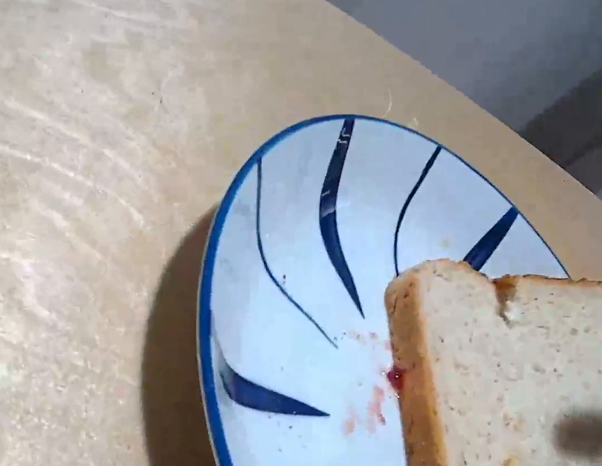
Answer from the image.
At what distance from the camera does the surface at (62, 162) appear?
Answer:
6 in.
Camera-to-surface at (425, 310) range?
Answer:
7 in.
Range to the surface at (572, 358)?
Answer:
8 in.
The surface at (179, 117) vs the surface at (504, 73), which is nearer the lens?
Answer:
The surface at (179, 117).
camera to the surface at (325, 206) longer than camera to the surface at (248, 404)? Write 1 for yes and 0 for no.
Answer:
1
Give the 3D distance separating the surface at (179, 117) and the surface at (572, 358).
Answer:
7 in.
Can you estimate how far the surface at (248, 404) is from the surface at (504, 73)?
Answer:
80 in.
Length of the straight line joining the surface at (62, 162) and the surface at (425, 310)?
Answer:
5 in.
